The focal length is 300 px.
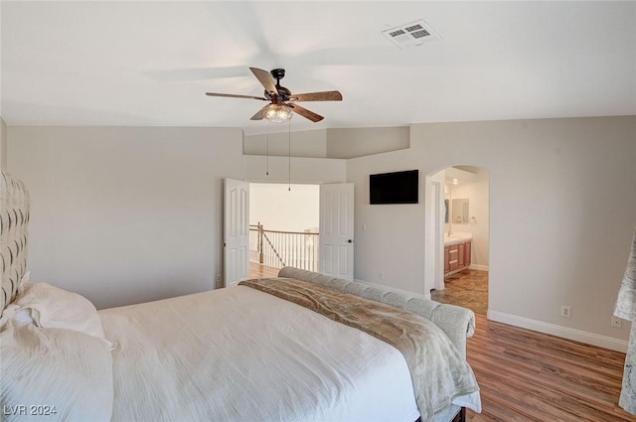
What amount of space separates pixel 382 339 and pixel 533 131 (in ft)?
11.3

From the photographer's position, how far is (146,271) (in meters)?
4.19

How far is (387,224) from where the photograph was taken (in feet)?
16.9

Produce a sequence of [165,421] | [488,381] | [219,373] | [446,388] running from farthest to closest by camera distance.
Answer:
[488,381] → [446,388] → [219,373] → [165,421]

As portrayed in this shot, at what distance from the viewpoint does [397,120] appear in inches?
186

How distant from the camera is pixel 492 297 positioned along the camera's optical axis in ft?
12.9

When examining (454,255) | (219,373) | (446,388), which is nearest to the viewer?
(219,373)

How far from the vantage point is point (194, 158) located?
456cm

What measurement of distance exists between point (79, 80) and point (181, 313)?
2334mm

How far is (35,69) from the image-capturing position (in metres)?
2.45

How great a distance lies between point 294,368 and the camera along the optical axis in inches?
53.9

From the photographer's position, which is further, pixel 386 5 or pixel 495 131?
pixel 495 131

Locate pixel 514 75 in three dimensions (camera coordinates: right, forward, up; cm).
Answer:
(173, 264, 119)

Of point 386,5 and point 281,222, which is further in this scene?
point 281,222

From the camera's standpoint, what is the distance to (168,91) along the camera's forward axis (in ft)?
10.5

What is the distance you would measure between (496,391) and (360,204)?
362cm

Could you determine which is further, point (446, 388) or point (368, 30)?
point (368, 30)

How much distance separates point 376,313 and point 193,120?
370 centimetres

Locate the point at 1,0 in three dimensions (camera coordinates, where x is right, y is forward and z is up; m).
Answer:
(-1.80, 1.70, 1.20)

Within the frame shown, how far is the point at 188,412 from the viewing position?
1.09 meters

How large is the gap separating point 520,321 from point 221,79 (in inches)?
175

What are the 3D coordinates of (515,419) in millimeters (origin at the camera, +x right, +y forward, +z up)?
(1350, 2051, -1428)

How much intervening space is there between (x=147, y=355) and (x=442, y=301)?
4330 mm
